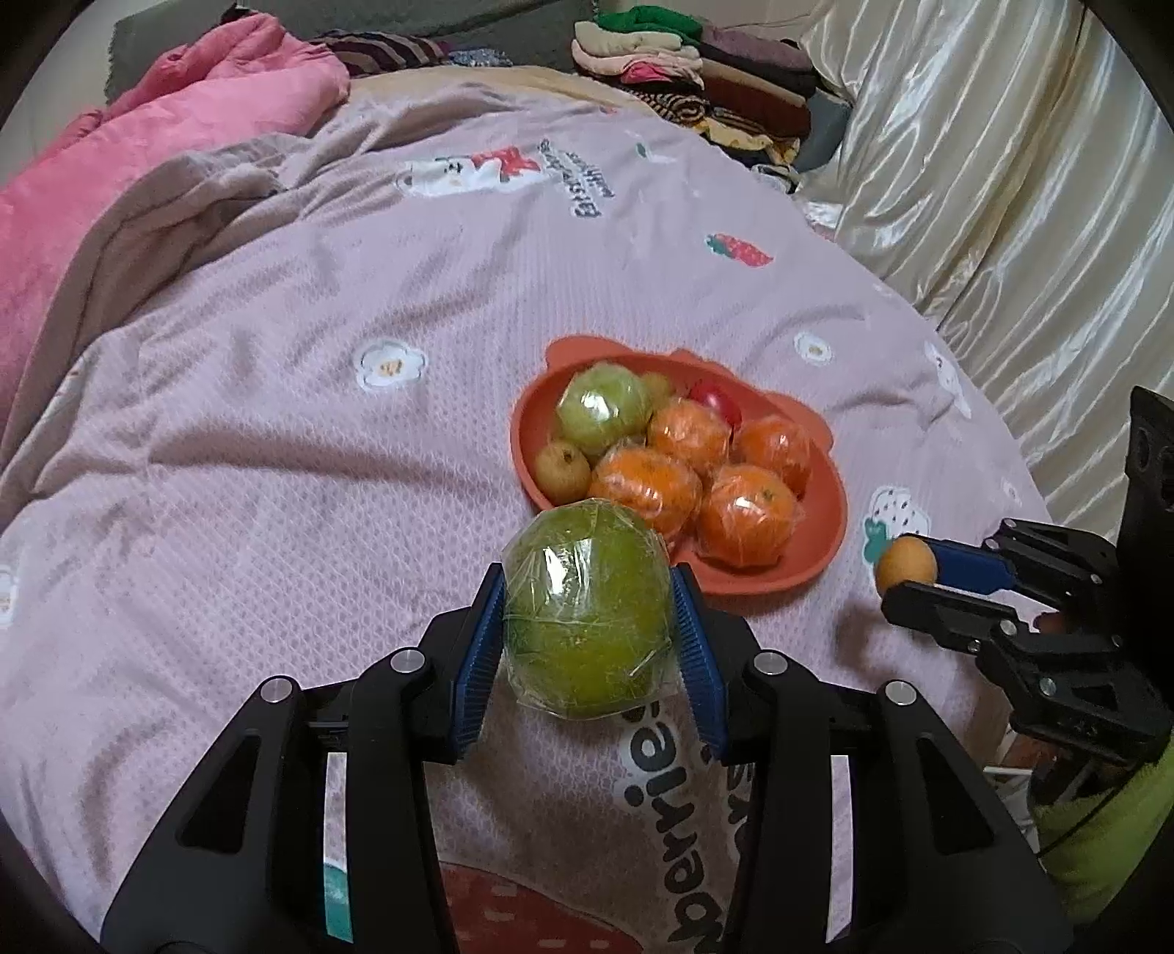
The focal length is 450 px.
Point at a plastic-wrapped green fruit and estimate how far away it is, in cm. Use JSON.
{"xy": [588, 591], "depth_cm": 9.3}
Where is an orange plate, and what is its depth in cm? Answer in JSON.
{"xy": [817, 538], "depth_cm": 17.9}
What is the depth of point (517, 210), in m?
0.309
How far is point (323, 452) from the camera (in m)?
0.156
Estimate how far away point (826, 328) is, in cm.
30.6
